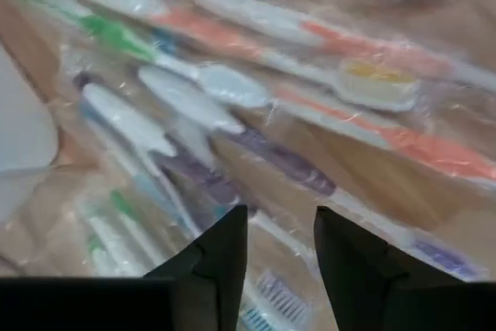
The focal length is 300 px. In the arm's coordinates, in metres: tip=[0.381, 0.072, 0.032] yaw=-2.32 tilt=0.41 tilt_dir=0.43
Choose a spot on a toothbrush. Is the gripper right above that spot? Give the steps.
Toothbrush: at (226, 84)
Spot straight below the gripper: (304, 189)
Gap right in the image ≈ -0.033 m
Gap up in the image ≈ 0.049 m
Image right, in the arm's axes = (cos(yaw), sin(yaw)) = (cos(-2.32), sin(-2.32)) = (-0.681, -0.732)
Image up, in the arm's axes = (-sin(yaw), cos(yaw)) = (0.732, -0.681)
Move = gap right × image right + gap up × image up = -0.033 × (-0.681, -0.732) + 0.049 × (0.732, -0.681) = (0.058, -0.009) m
New position = tip + move = (0.381, 0.072) + (0.058, -0.009) = (0.439, 0.063) m
Length of the move = √(0.058² + (-0.009)²) = 0.059 m
Lined up (within 0.02 m)? 0.059 ≥ 0.02, so no
